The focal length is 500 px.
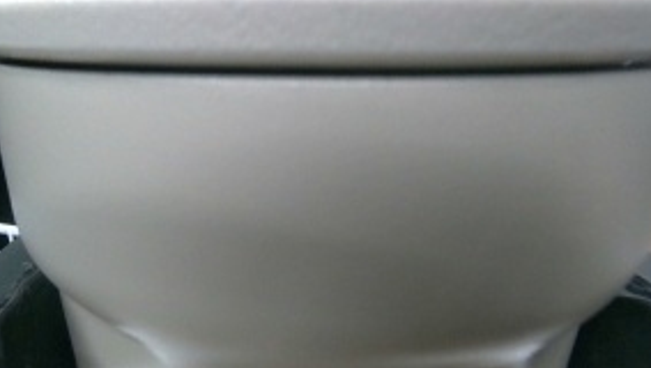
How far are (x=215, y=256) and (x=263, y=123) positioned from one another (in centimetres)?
1.4

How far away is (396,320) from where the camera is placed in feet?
0.16

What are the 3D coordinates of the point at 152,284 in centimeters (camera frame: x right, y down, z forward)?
(-1.8, 1.0, 4.9)

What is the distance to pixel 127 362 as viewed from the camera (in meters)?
0.06

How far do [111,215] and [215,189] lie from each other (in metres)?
0.01

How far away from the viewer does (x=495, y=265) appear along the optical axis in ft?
0.16

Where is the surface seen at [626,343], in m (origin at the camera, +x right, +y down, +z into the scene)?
(0.042, 0.023, 0.075)

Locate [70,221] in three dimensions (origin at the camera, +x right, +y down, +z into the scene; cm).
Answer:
(-2.8, 0.4, 5.1)

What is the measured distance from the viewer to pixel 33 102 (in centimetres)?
4.9

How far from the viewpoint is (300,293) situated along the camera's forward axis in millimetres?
48

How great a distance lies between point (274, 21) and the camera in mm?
40

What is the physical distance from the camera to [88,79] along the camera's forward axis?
4.5cm

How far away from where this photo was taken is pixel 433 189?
0.04m

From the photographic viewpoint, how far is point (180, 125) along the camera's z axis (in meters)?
0.04

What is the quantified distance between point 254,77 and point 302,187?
0.034 feet
